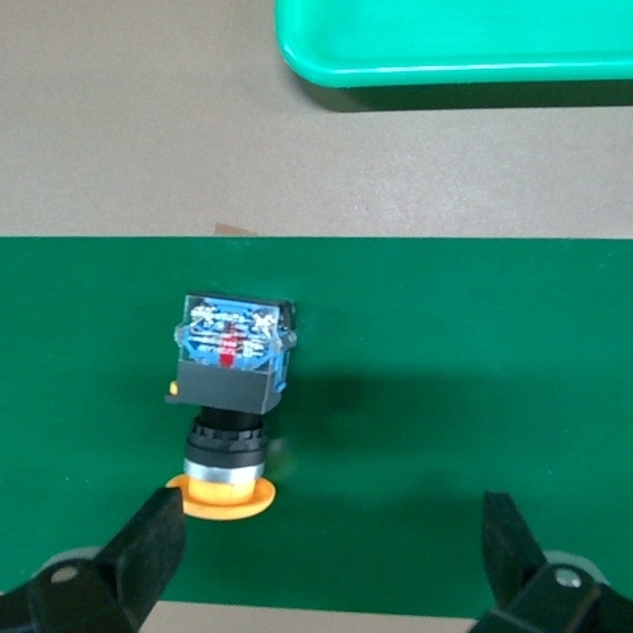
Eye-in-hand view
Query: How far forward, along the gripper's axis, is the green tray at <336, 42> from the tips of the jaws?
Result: roughly 11.9 centimeters
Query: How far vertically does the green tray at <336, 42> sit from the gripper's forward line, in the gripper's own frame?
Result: up 18.9 centimeters
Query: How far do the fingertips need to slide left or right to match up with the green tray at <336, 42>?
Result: left 0.6 centimeters
